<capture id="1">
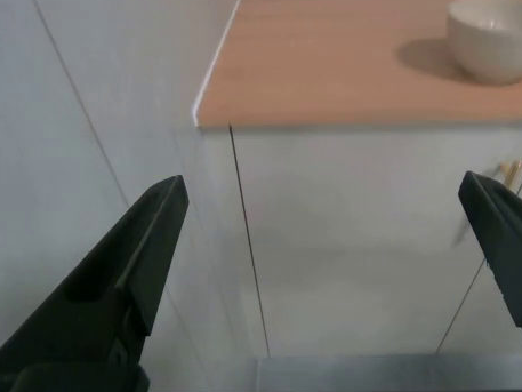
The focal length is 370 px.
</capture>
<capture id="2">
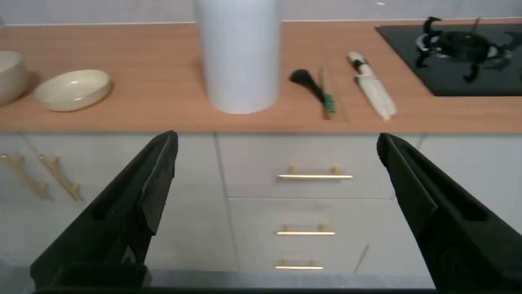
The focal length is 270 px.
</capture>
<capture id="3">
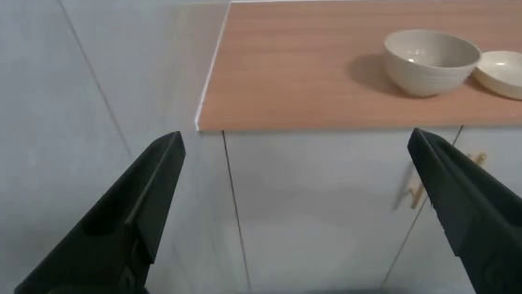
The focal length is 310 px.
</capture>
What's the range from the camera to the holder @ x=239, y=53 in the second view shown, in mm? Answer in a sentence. The holder @ x=239, y=53 in the second view shown sits about 401 millimetres away.
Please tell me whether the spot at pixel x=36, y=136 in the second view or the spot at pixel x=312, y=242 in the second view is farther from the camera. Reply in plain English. Looks like the spot at pixel x=312, y=242 in the second view.
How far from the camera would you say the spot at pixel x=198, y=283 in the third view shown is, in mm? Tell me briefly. Looks like 484 millimetres.
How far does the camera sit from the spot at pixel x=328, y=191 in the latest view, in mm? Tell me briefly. Close to 592 millimetres.
